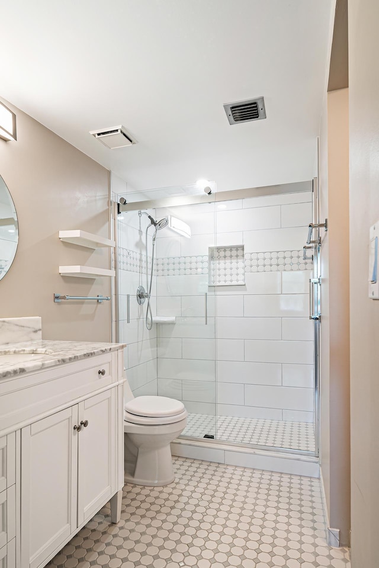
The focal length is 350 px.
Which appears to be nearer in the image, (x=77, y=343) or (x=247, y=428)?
(x=77, y=343)

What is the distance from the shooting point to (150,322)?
9.29ft

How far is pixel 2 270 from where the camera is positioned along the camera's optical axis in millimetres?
1849

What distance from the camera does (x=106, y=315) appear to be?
9.32 ft

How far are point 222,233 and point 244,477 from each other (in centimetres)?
217

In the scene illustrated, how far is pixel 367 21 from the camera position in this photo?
0.65m

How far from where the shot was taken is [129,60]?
1.64 m

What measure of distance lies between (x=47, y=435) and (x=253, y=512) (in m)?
1.29

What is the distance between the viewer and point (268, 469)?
2.48m

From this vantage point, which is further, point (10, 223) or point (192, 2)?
point (10, 223)

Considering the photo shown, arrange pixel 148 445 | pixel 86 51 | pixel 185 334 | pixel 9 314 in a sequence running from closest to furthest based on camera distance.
1. pixel 86 51
2. pixel 9 314
3. pixel 148 445
4. pixel 185 334

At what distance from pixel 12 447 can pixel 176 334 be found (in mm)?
1662

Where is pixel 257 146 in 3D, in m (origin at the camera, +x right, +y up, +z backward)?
(0.48, 0.96, -2.48)

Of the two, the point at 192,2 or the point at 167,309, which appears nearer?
the point at 192,2

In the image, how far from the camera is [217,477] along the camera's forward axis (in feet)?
7.79

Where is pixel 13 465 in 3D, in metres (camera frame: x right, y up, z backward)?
(-0.59, -0.61, -1.18)

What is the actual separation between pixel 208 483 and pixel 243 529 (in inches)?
19.7

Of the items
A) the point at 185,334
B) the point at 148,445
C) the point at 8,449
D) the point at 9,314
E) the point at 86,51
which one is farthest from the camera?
the point at 185,334

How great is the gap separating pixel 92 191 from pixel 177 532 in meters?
2.27

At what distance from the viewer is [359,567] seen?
736 millimetres

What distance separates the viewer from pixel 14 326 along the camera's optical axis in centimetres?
188

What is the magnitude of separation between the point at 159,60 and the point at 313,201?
59.2 inches

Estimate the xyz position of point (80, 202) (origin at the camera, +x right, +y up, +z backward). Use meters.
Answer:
(-0.79, 0.59, -2.56)
